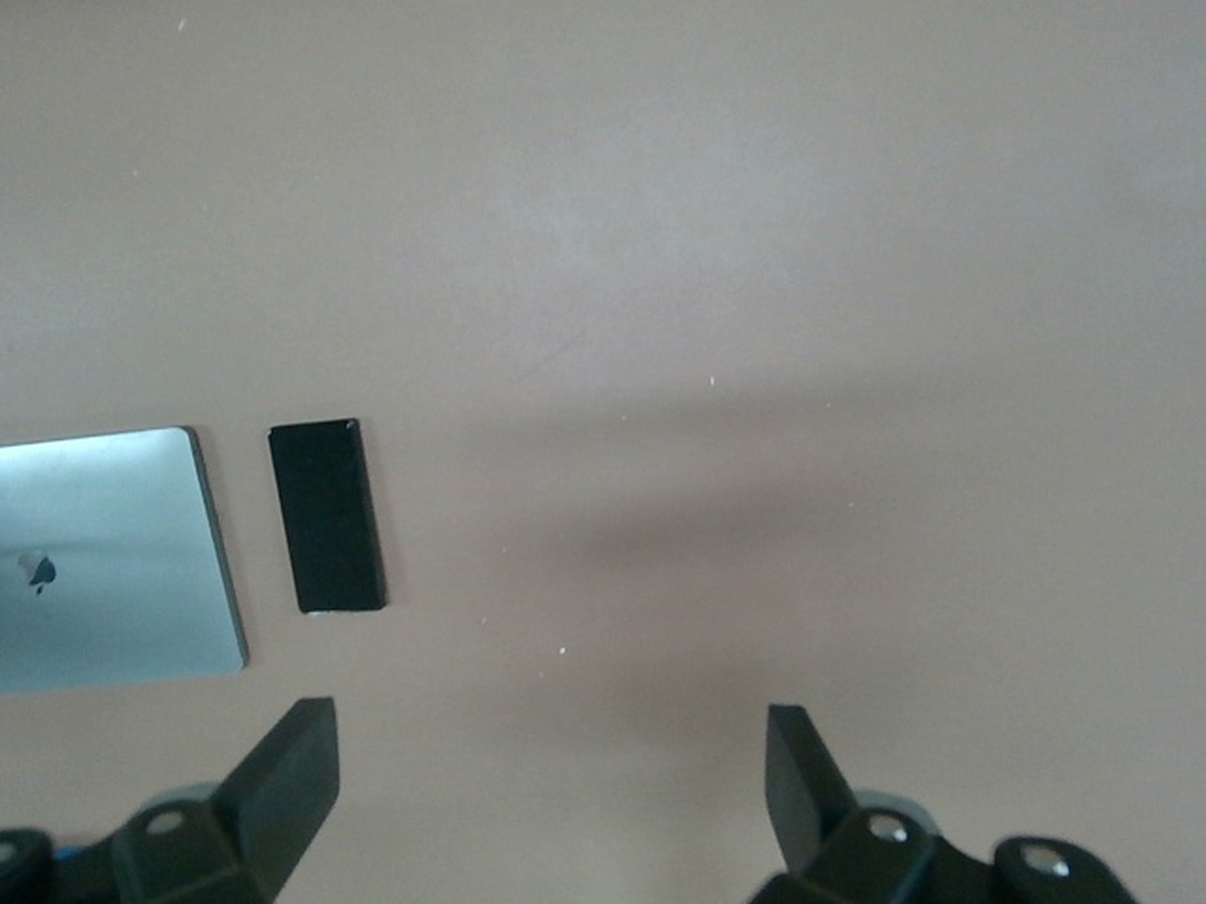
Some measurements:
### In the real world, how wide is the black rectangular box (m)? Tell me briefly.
Something like 0.073 m.

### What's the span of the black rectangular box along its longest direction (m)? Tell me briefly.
It measures roughly 0.154 m.

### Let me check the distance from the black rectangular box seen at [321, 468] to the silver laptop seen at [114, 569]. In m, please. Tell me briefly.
My estimate is 0.205 m.

